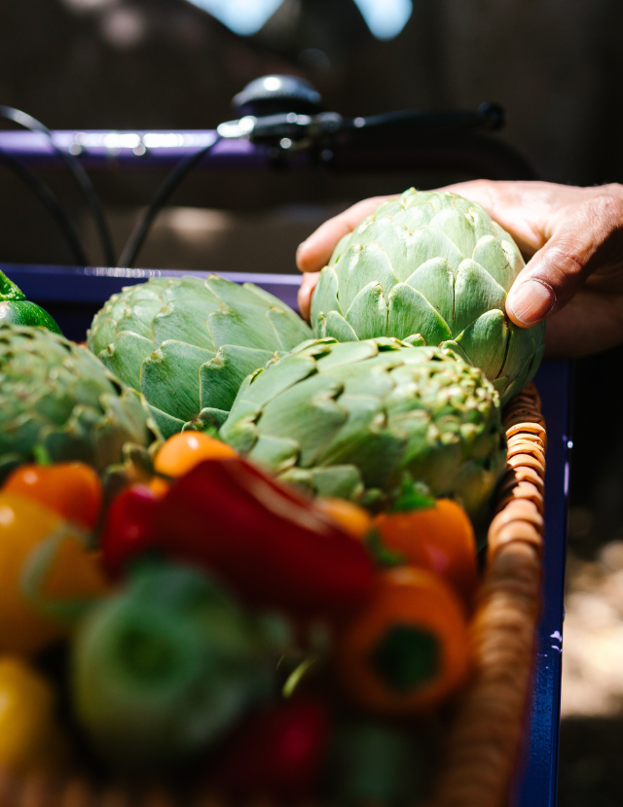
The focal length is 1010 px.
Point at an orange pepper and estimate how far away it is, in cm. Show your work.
Pixel: (405, 644)
Edges: (372, 708), (438, 578)
Size in pixels = √((438 − 372)² + (708 − 578)²) = 146 px
Actual size ≈ 4.1 cm
Distance from the camera = focal length × actual size / size in pixels = 1010 × 4.1 / 146 = 28.4 cm
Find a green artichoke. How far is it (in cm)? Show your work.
Pixel: (374, 421)
Edges: (232, 407), (504, 438)
Size in pixels = √((504 − 232)² + (438 − 407)²) = 274 px
Actual size ≈ 10.5 cm
Distance from the camera = focal length × actual size / size in pixels = 1010 × 10.5 / 274 = 38.7 cm
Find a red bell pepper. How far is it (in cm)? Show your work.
Pixel: (263, 540)
Edges: (167, 493), (368, 592)
Size in pixels = √((368 − 167)² + (592 − 493)²) = 224 px
Actual size ≈ 6.4 cm
Distance from the camera = focal length × actual size / size in pixels = 1010 × 6.4 / 224 = 28.9 cm
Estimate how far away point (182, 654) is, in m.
0.26
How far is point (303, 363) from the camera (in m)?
0.42
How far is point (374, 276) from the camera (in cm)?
48.1
